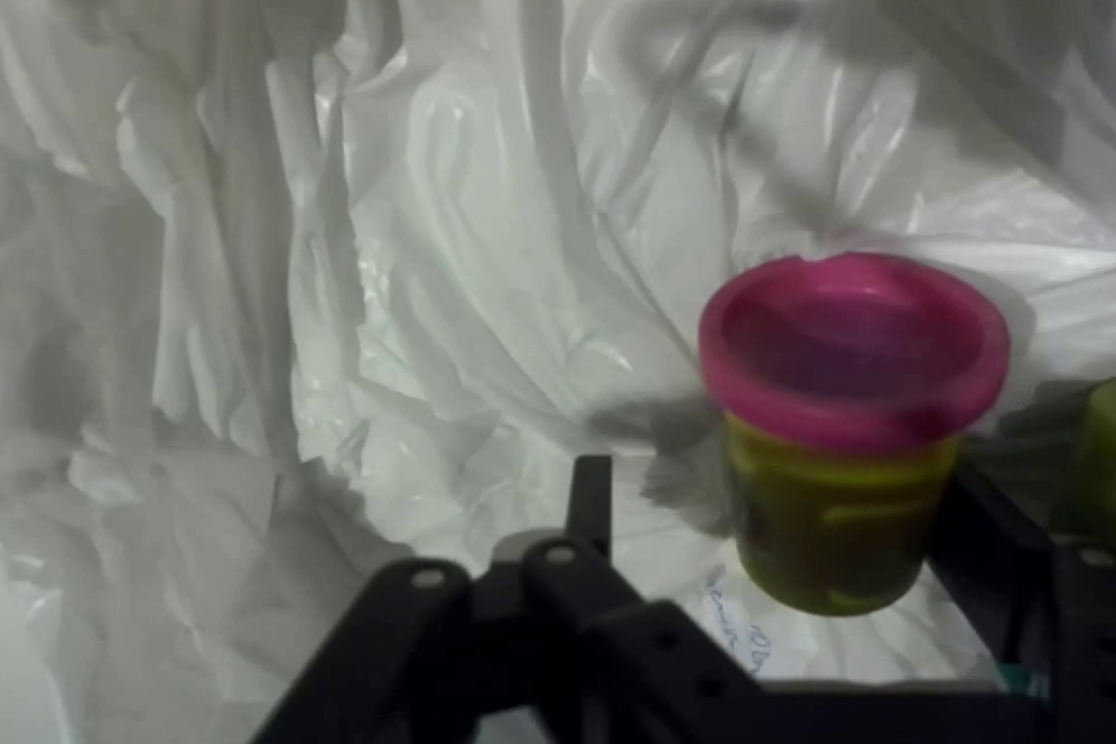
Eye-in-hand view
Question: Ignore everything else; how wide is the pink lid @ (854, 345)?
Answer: approx. 4.8 cm

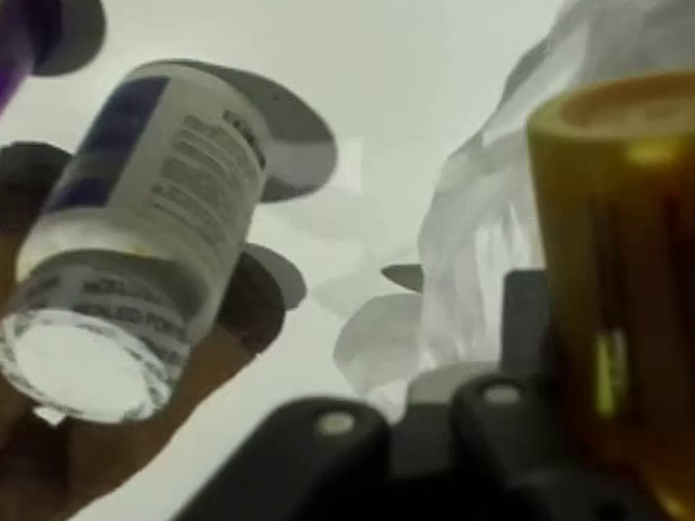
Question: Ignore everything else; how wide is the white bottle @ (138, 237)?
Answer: approx. 4.4 cm

